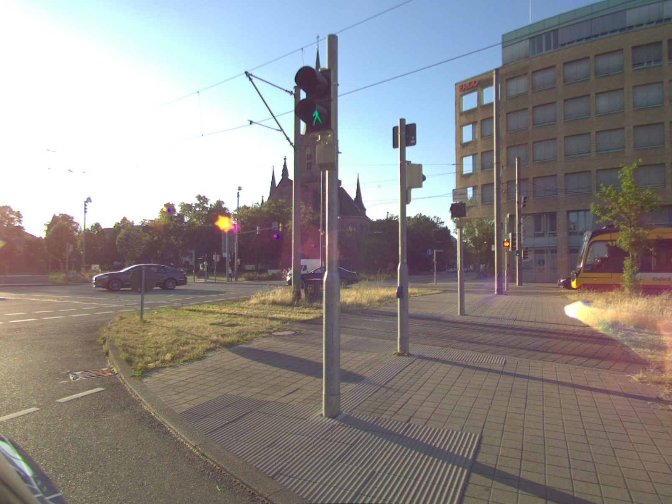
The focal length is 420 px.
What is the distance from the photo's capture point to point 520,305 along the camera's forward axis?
12.8 metres

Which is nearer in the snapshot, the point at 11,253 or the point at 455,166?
the point at 455,166

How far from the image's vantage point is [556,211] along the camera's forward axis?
39.8 m

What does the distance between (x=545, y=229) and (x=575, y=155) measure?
9.33m

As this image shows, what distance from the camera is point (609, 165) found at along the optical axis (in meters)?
37.1

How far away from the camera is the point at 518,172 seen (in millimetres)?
37950

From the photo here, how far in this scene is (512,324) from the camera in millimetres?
9121

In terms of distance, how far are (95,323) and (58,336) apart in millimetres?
1961

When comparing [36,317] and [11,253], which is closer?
[36,317]

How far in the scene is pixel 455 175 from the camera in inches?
1875

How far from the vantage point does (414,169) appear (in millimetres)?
6567

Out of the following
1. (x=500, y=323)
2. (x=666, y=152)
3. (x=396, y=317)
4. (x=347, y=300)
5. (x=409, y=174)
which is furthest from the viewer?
(x=666, y=152)

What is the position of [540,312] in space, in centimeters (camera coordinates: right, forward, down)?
(550, 1101, 158)

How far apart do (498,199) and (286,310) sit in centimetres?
1312

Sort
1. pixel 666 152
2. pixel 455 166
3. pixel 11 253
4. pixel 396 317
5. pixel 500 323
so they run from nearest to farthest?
pixel 500 323 < pixel 396 317 < pixel 666 152 < pixel 455 166 < pixel 11 253

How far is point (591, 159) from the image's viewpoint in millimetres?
37882

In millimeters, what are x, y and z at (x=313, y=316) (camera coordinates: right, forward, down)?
(-562, 10990, 1629)

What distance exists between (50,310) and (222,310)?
17.5ft

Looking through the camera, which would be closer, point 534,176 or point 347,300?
point 347,300

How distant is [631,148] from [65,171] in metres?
42.4

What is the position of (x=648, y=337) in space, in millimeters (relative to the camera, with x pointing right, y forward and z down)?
(5778, 7519, 1532)

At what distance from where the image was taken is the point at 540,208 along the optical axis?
133 ft

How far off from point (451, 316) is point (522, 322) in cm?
216
